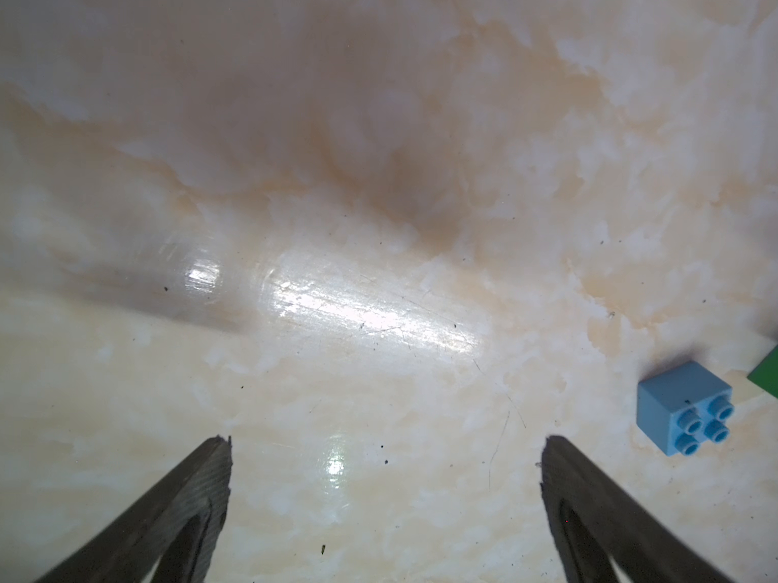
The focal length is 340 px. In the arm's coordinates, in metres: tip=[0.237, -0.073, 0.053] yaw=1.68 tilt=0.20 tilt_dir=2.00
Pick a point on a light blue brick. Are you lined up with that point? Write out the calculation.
Light blue brick: pixel (685, 414)
Spot straight below the gripper: (359, 359)
Error right in the picture ≈ 0.150 m
Error up in the picture ≈ -0.039 m
Picture right, in the arm's axes = (cos(yaw), sin(yaw)) = (cos(1.68), sin(1.68)) = (-0.109, 0.994)
Picture up, in the arm's axes = (-sin(yaw), cos(yaw)) = (-0.994, -0.109)
Move = error right × picture right + error up × picture up = 0.150 × (-0.109, 0.994) + (-0.039) × (-0.994, -0.109) = (0.022, 0.153) m
Target = tip + move = (0.237, -0.073) + (0.022, 0.153) = (0.259, 0.080) m
Distance to move = √(0.022² + 0.153²) = 0.155 m
Lined up (within 0.02 m)? 0.155 ≥ 0.02, so no
